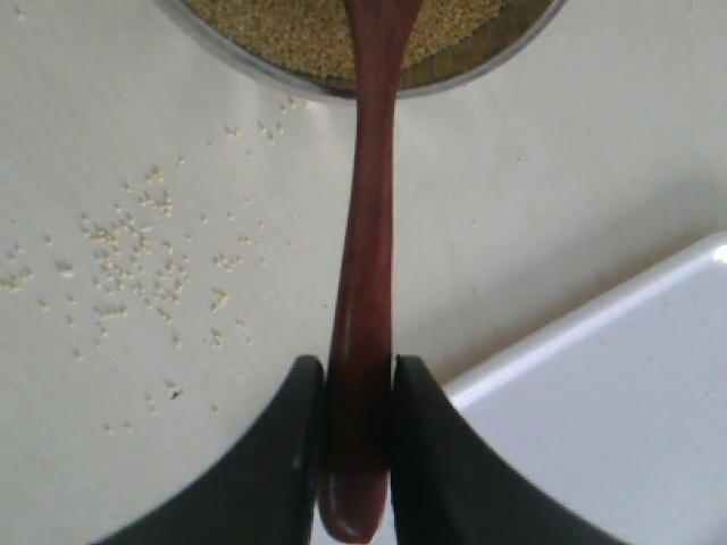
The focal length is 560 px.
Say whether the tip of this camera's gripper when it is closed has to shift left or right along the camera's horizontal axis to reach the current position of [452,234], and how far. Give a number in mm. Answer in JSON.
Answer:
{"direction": "right", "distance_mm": 39}

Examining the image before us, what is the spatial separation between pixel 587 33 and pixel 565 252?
9.3cm

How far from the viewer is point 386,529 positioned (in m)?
0.244

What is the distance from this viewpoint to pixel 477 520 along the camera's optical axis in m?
0.064

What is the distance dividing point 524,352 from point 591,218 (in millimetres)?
67

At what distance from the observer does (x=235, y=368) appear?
21.1 centimetres

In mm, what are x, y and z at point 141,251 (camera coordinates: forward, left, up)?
(194, 76, -1)

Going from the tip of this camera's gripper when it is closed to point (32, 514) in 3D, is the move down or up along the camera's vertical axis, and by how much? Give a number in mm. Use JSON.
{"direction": "down", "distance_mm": 61}

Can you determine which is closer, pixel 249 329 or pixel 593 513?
pixel 249 329

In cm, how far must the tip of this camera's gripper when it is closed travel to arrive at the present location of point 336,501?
2.4

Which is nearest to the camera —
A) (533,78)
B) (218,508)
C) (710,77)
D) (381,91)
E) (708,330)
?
(218,508)

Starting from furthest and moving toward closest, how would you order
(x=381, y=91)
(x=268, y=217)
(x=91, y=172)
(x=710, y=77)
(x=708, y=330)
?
1. (x=708, y=330)
2. (x=710, y=77)
3. (x=268, y=217)
4. (x=91, y=172)
5. (x=381, y=91)

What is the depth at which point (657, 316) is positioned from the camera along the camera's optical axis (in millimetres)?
272

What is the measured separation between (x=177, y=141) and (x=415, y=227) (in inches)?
3.75

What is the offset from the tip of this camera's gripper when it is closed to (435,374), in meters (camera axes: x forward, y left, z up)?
(0.118, -0.032, -0.022)

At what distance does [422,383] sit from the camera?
0.103m

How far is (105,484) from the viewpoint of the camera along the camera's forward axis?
0.663ft

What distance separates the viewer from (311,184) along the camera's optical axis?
209 millimetres

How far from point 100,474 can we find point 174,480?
0.026 m

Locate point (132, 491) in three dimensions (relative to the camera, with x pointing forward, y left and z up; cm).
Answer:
(20.6, 8.3, -8.8)

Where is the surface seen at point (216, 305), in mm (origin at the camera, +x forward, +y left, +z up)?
(205, 53, -21)

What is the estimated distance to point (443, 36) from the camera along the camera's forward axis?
0.579 feet

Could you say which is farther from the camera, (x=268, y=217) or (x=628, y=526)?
(x=628, y=526)

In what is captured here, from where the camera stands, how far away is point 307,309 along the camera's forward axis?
21.7 centimetres

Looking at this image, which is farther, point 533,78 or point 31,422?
point 533,78

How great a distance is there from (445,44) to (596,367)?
171mm

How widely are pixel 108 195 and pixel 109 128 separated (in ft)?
0.072
